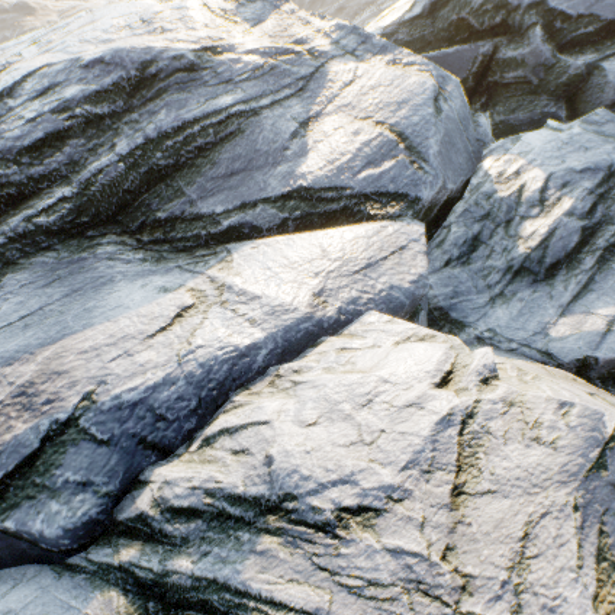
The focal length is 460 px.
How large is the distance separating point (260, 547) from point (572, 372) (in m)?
5.82

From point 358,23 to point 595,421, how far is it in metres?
61.5

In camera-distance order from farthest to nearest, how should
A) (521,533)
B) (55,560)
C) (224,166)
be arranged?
(224,166)
(55,560)
(521,533)

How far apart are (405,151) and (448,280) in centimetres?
252

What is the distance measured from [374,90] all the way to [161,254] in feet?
19.2

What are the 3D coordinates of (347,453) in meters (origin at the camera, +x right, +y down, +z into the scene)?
(0.34, 1.28, 3.97)

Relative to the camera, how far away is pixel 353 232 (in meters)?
7.58

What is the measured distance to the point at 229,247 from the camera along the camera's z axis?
819 centimetres

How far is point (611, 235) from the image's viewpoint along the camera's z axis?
28.6 ft

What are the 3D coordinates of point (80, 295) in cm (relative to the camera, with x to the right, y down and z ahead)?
(-369, -19, 733)

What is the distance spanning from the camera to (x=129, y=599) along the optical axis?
4.02 metres

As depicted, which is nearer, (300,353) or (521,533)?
(521,533)

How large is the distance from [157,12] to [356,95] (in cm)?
599

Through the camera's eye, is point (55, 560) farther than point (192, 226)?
No

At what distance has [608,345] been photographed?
7209 mm

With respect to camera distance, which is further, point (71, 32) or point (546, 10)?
point (546, 10)

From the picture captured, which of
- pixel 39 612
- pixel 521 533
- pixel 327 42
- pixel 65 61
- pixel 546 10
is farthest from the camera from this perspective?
pixel 546 10

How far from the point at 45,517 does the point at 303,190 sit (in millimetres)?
6500

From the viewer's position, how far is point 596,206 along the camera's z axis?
912 cm

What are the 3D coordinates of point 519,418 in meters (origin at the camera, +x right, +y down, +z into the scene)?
(1.72, 0.92, 3.85)

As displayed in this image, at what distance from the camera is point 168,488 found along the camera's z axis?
14.5 feet

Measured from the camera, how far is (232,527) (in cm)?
395

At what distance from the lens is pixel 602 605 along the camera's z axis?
9.01 feet
